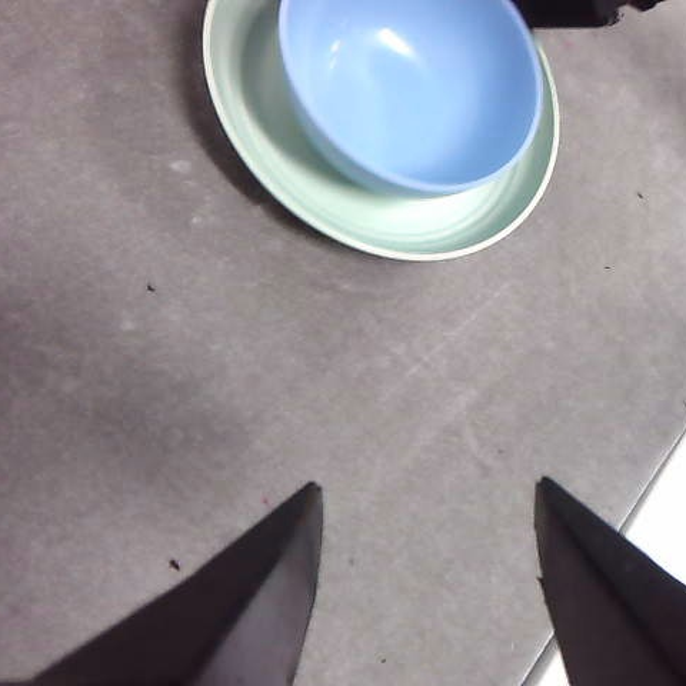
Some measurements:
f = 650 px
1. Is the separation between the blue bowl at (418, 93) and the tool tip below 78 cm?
Yes
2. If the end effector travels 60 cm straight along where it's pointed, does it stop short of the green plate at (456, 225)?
No
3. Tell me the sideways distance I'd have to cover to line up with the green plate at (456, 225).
Roughly 0.6 in to the right.
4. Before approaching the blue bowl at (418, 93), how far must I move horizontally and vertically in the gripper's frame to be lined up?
You'd move 0.4 in to the left and 3.0 in up.
